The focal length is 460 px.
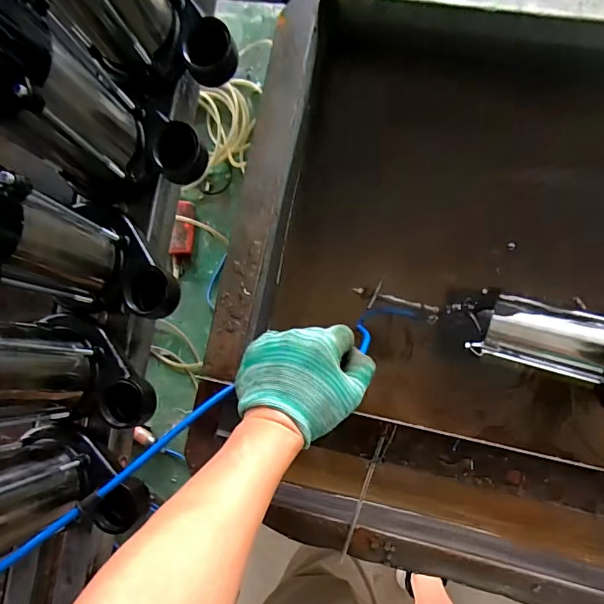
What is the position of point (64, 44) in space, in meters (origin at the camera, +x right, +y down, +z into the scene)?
(-0.199, -0.211, 0.415)

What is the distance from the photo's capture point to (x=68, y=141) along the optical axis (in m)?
0.445

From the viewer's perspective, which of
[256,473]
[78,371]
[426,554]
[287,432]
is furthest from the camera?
[78,371]

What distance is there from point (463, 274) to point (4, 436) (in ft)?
2.120

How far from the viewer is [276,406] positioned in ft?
1.286

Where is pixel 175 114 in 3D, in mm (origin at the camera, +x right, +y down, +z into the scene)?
(-146, -209, 558)

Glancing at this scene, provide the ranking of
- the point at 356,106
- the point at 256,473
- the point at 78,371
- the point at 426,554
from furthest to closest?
the point at 356,106 → the point at 78,371 → the point at 426,554 → the point at 256,473

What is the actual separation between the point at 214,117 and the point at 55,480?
3.822 ft

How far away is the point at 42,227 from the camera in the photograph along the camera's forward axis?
393 mm

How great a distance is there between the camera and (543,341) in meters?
0.545

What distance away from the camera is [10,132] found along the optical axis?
0.417m

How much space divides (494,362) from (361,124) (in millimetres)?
349

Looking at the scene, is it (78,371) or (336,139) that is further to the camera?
(336,139)

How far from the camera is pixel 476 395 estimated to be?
56.4cm

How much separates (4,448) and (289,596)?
1.300ft

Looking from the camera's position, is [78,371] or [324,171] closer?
[78,371]

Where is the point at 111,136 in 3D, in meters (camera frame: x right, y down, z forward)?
(-0.194, -0.163, 0.491)

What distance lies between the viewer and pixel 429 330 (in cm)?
58.5

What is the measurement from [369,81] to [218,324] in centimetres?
36.4

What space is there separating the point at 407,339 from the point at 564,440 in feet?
0.722

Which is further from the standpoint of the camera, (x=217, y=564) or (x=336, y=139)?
(x=336, y=139)

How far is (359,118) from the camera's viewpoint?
0.632 meters

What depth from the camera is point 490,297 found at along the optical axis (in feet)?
1.886
